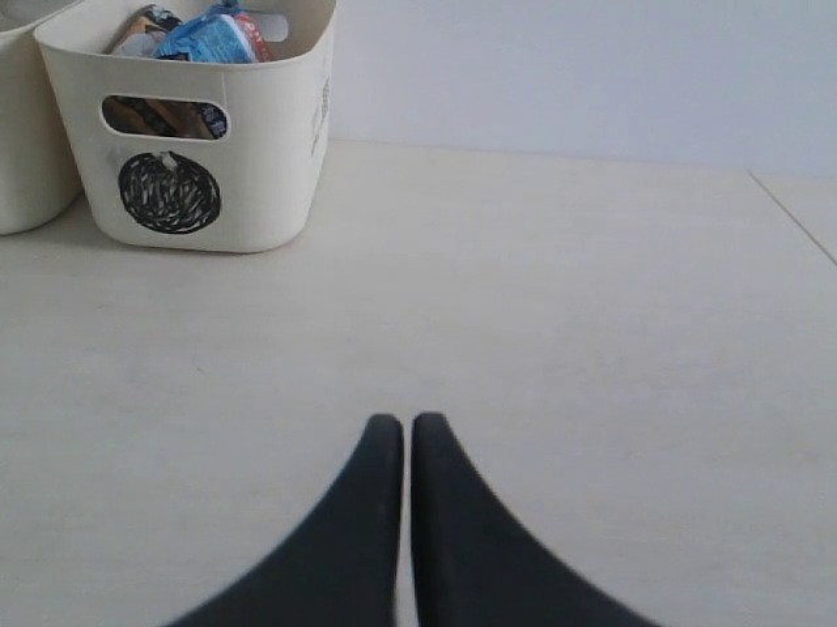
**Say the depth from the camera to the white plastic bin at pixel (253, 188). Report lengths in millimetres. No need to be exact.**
The camera is 439 mm from the white plastic bin at pixel (253, 188).

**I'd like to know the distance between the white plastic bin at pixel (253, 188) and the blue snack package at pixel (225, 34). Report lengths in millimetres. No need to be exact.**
Straight line: 139 mm.

